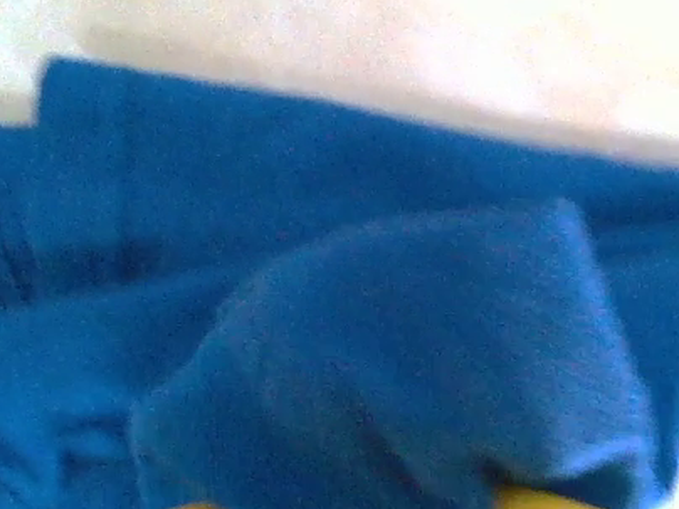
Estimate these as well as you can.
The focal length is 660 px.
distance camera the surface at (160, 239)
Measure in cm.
Somewhere near 13.0cm.

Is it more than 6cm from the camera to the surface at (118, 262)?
Yes

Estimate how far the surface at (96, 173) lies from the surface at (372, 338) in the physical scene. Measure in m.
~0.078m

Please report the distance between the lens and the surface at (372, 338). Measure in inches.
Close to 3.1in.

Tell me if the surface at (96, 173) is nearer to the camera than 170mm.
Yes

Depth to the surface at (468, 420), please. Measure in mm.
Looks like 72mm.

